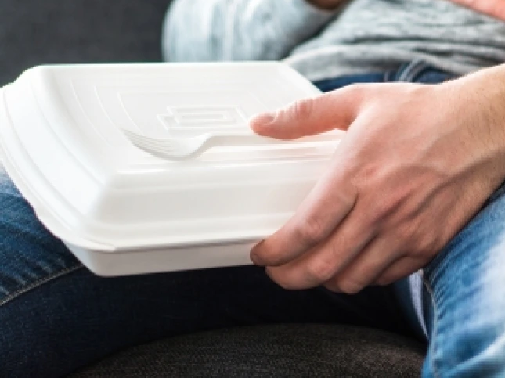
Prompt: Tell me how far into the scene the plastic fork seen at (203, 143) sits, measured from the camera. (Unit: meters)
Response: About 0.968 meters.

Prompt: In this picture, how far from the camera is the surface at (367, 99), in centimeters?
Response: About 100.3 centimeters.

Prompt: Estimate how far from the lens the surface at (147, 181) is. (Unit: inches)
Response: About 36.9 inches.

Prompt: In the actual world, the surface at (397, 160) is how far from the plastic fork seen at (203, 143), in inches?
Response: About 4.7 inches.

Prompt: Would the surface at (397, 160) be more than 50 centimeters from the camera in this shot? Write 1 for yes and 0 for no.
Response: 1

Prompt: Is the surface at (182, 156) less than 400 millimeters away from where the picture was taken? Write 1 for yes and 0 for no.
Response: 0

